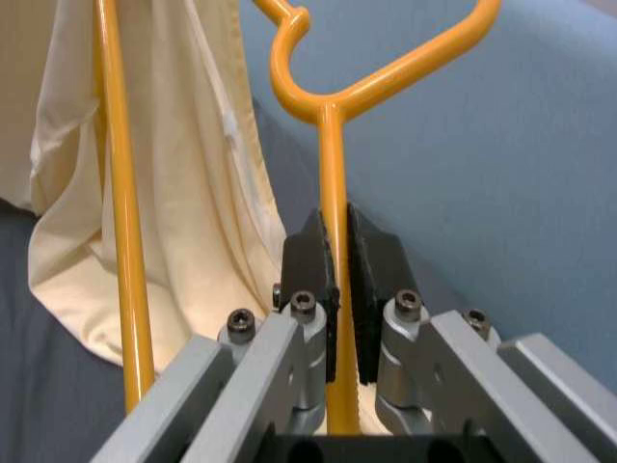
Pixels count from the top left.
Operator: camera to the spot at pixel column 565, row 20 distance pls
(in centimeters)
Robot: 45.2
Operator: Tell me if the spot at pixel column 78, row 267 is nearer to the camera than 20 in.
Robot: Yes
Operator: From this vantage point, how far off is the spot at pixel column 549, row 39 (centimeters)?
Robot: 45.8
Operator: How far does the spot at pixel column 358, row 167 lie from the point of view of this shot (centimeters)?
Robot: 67.9
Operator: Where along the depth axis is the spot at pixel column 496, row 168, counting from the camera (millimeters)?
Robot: 523
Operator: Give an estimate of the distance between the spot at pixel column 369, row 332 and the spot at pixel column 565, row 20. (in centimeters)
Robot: 56.6
